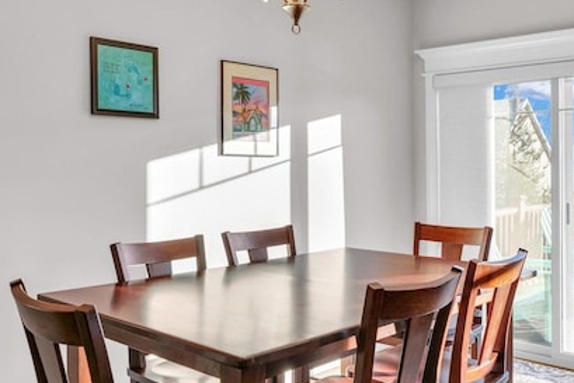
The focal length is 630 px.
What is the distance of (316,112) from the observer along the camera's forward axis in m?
4.05

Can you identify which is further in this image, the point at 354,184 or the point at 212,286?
the point at 354,184

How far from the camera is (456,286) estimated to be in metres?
1.77

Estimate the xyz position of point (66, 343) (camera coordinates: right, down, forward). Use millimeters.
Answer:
(-493, 339, 1460)

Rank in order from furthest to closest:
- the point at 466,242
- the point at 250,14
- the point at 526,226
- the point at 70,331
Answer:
the point at 526,226 > the point at 250,14 > the point at 466,242 > the point at 70,331

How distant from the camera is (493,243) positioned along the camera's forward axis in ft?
14.5

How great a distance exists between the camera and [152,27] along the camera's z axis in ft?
10.4

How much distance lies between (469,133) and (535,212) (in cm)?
74

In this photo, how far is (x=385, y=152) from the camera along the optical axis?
180 inches

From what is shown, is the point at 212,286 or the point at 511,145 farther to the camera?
the point at 511,145

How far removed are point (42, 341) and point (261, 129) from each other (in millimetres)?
2279

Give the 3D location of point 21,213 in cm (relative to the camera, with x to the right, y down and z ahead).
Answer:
(-113, 9, 277)

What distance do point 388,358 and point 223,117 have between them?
66.4 inches

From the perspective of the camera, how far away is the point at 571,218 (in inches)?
159

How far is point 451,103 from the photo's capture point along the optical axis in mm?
4604

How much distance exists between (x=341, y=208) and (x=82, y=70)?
1.97 meters

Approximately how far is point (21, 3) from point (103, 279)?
1.29 m

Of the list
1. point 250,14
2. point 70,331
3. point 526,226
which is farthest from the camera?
point 526,226

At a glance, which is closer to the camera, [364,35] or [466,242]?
[466,242]

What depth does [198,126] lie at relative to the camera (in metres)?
3.38

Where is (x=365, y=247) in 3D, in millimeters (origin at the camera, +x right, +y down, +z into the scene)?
(556, 394, 4416)

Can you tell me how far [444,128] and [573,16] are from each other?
1.19 m

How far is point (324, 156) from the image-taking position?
4.12 metres
